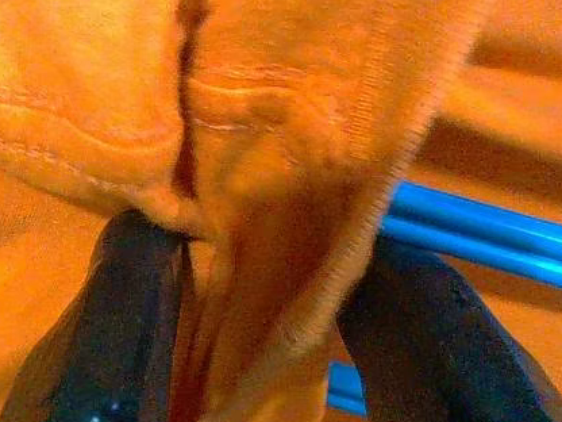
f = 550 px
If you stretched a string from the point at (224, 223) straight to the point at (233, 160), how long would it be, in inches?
0.4 inches

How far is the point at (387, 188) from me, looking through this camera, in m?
0.068 metres

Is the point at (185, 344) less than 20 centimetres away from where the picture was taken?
Yes

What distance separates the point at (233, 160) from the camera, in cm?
7.5 centimetres

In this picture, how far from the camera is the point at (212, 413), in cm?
9.1 centimetres

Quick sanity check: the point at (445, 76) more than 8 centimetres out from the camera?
No

